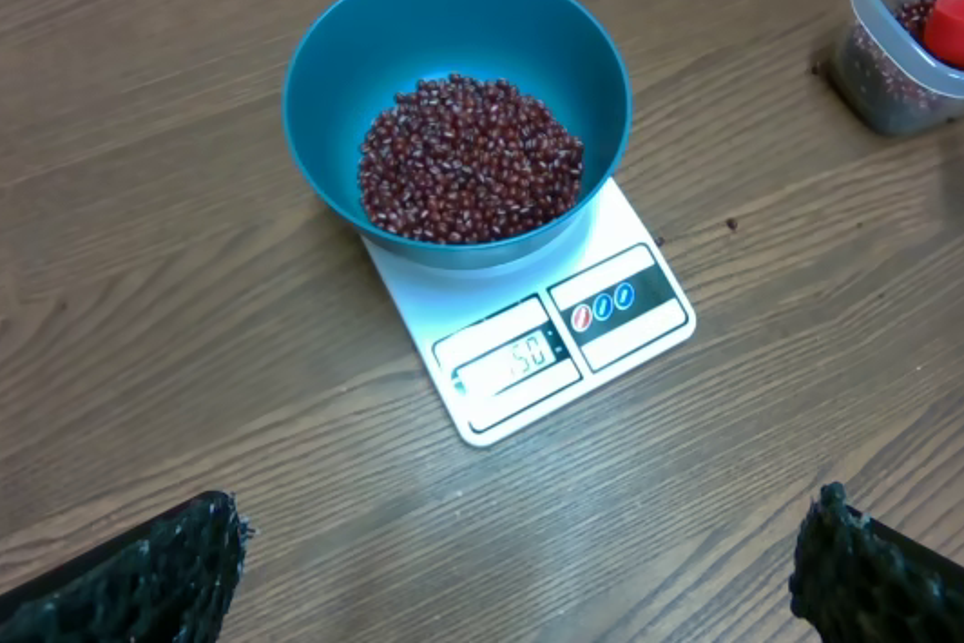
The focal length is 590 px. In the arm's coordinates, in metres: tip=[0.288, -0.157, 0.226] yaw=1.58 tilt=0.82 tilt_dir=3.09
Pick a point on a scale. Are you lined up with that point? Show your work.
Scale: at (537, 326)
Going straight down, the gripper lands at: (498, 538)
Gap right in the picture ≈ 0.019 m
Gap up in the picture ≈ 0.112 m
Picture right, in the arm's axes = (cos(yaw), sin(yaw)) = (cos(1.58), sin(1.58)) = (-0.009, 1.000)
Picture up, in the arm's axes = (-sin(yaw), cos(yaw)) = (-1.000, -0.009)
Move = gap right × picture right + gap up × picture up = 0.019 × (-0.009, 1.000) + 0.112 × (-1.000, -0.009) = (-0.112, 0.018) m
Target = tip + move = (0.288, -0.157) + (-0.112, 0.018) = (0.176, -0.139) m
Distance to move = √((-0.112)² + 0.018²) = 0.113 m
Lined up (within 0.02 m)? 0.113 ≥ 0.02, so no
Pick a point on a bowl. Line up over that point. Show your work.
Bowl: at (388, 38)
Going straight down, the gripper lands at: (498, 538)
Gap right in the picture ≈ -0.069 m
Gap up in the picture ≈ 0.259 m
Picture right, in the arm's axes = (cos(yaw), sin(yaw)) = (cos(1.58), sin(1.58)) = (-0.009, 1.000)
Picture up, in the arm's axes = (-sin(yaw), cos(yaw)) = (-1.000, -0.009)
Move = gap right × picture right + gap up × picture up = -0.069 × (-0.009, 1.000) + 0.259 × (-1.000, -0.009) = (-0.258, -0.071) m
Target = tip + move = (0.288, -0.157) + (-0.258, -0.071) = (0.030, -0.228) m
Distance to move = √((-0.258)² + (-0.071)²) = 0.268 m
Lined up to begin with (within 0.02 m)? 0.268 ≥ 0.02, so no
